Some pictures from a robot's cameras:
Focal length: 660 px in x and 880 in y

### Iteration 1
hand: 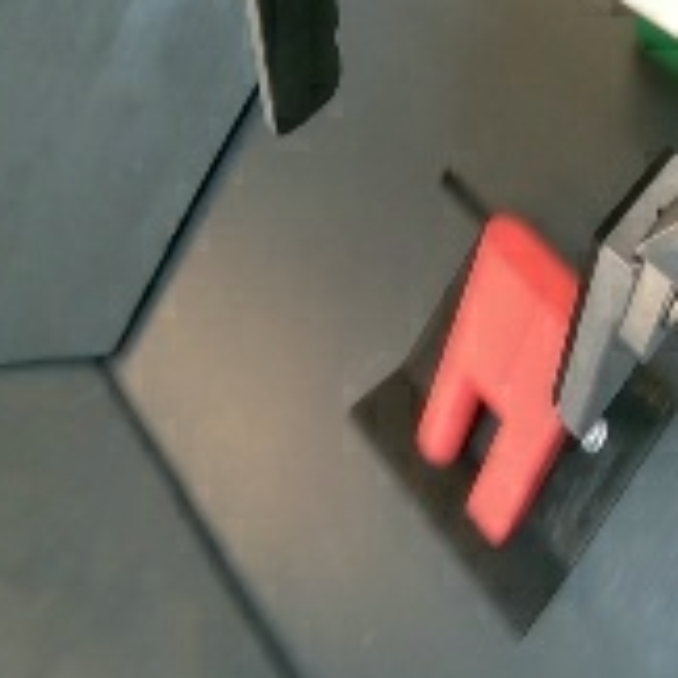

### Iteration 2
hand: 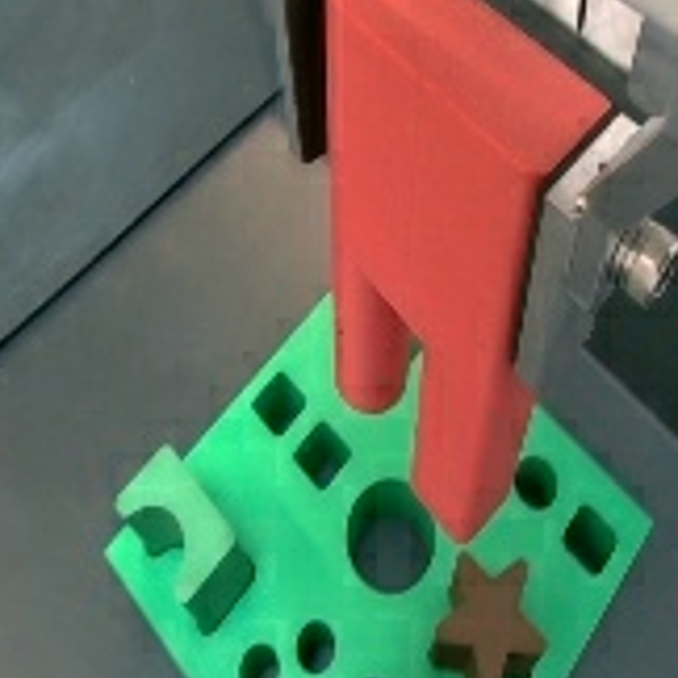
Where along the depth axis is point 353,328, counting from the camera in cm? 18.1 centimetres
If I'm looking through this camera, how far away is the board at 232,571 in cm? 34.8 centimetres
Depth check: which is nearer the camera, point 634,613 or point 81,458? point 634,613
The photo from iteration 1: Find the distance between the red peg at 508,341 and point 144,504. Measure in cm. 26.1 centimetres
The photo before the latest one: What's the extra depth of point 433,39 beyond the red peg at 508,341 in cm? 11.0 centimetres
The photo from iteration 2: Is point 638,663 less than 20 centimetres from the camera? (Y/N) N
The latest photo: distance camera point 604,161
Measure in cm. 10.3 centimetres
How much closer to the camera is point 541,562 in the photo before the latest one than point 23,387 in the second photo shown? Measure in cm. 18.7 centimetres
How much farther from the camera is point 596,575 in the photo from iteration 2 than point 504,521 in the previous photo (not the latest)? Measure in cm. 8.7 centimetres
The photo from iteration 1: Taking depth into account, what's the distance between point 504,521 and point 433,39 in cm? 21.2 centimetres
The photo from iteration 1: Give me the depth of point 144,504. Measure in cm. 42.5 centimetres
